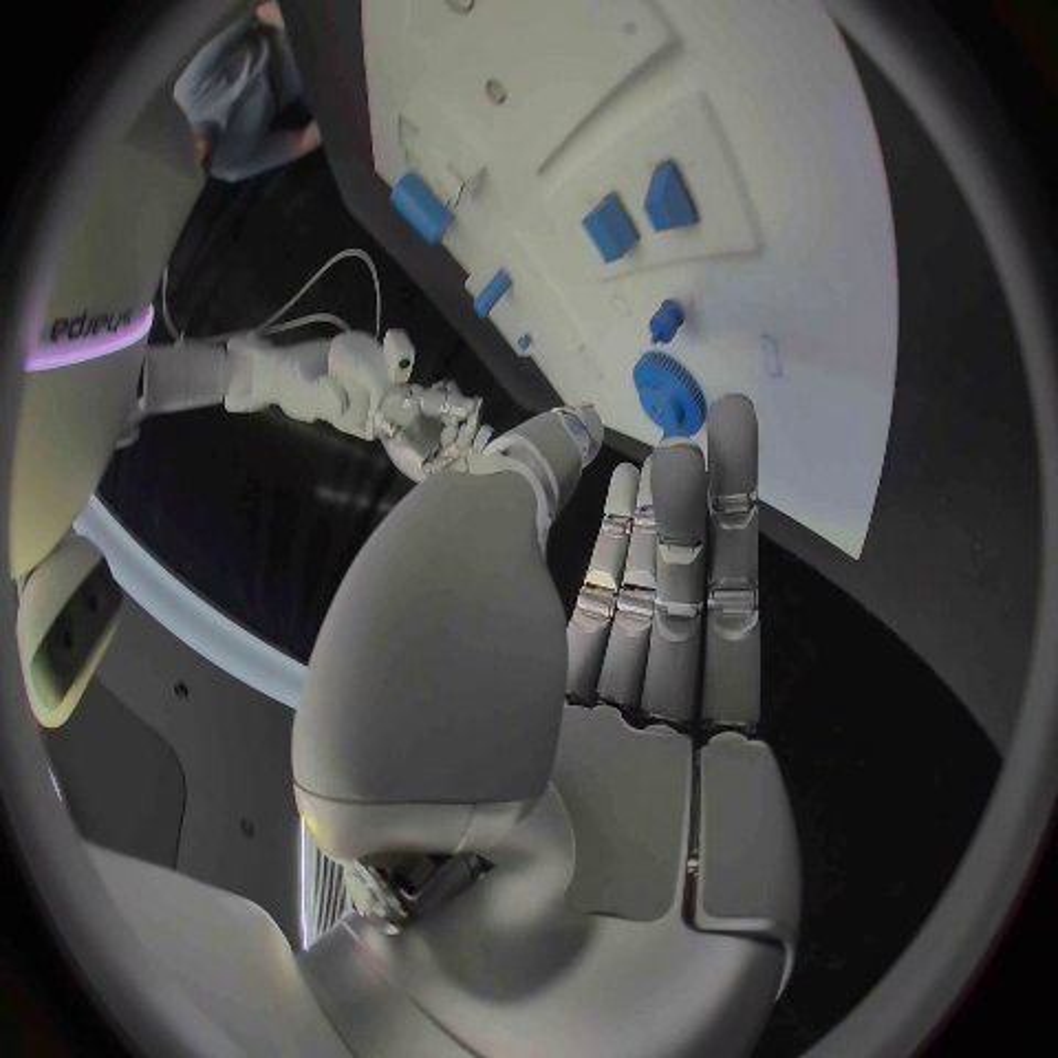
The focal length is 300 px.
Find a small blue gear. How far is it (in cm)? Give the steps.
Location: (671, 395)
Opposite edges: (639, 360), (698, 428)
Apparent size = sqrt((698 - 639)^2 + (428 - 360)^2) = 90 px
Physical size: about 5.7 cm
Depth = focal length * physical size / apparent size = 300 * 5.7 / 90 = 19.0 cm
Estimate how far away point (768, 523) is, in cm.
21.7
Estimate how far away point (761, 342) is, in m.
0.110
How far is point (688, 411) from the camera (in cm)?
18.4
